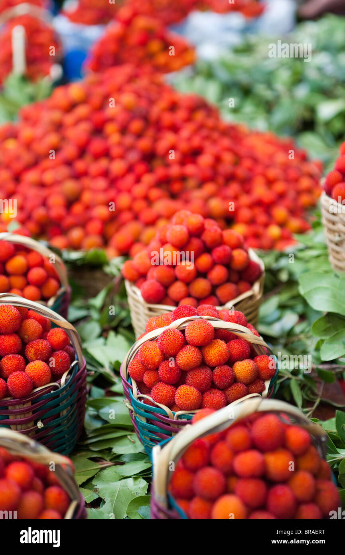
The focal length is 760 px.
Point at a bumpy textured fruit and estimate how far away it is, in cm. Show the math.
Location: (268, 433)
Endpoints: (268, 414), (268, 450)
Span in the image = 450 - 414 = 36 px
Actual span ≈ 2.3 cm
Depth = focal length · actual span / span in the image = 760 · 2.3 / 36 = 48.6 cm
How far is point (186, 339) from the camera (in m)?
0.594
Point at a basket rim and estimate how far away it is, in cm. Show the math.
Location: (228, 304)
Endpoints: (127, 292), (263, 282)
Span in the image = √((263 - 127)² + (292 - 282)²) = 136 px
Actual span ≈ 13.4 cm
Depth = focal length · actual span / span in the image = 760 · 13.4 / 136 = 74.9 cm
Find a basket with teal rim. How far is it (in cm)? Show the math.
Location: (211, 427)
Endpoints: (152, 482), (292, 405)
Span in the image = √((292 - 152)² + (482 - 405)²) = 160 px
Actual span ≈ 10.2 cm
Depth = focal length · actual span / span in the image = 760 · 10.2 / 160 = 48.4 cm
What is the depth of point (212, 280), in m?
0.728
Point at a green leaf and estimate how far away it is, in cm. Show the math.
Location: (118, 492)
Endpoints: (95, 488), (143, 495)
Span in the image = √((143 - 95)² + (495 - 488)²) = 49 px
Actual span ≈ 4.1 cm
Depth = focal length · actual span / span in the image = 760 · 4.1 / 49 = 63.6 cm
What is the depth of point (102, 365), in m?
0.792
